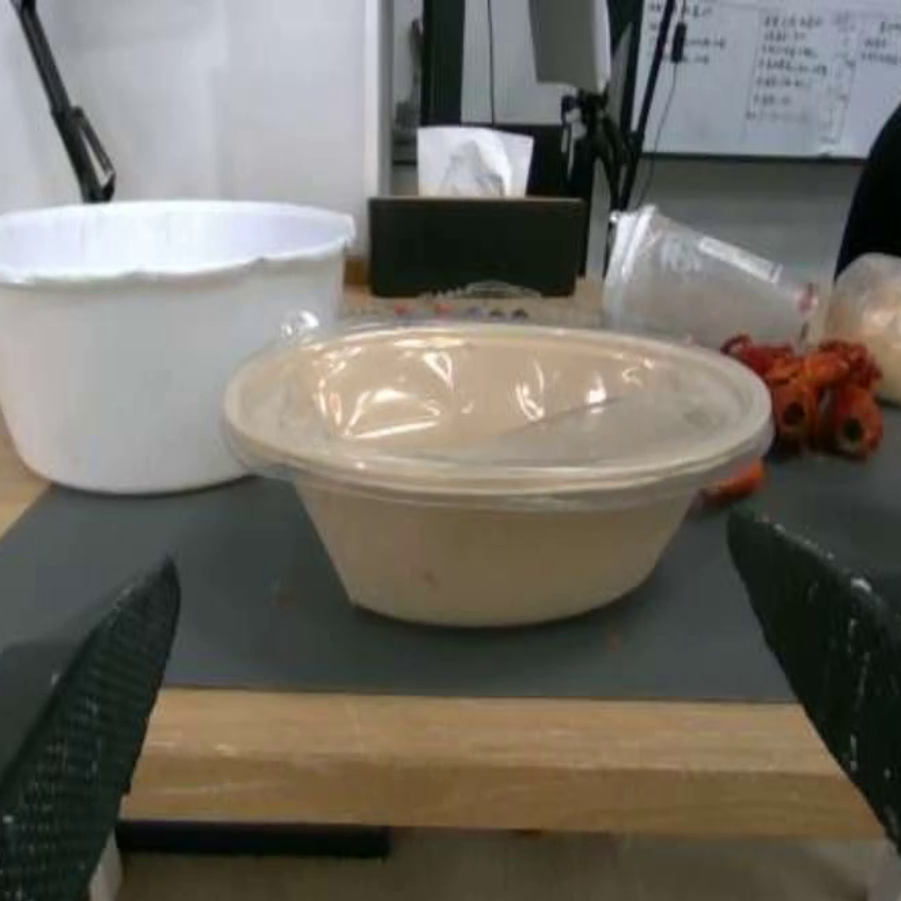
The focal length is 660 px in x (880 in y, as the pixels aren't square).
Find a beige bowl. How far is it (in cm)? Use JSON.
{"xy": [491, 473], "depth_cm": 18.9}
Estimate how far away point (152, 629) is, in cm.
10.7
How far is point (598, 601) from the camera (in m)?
0.25
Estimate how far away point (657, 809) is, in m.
0.20
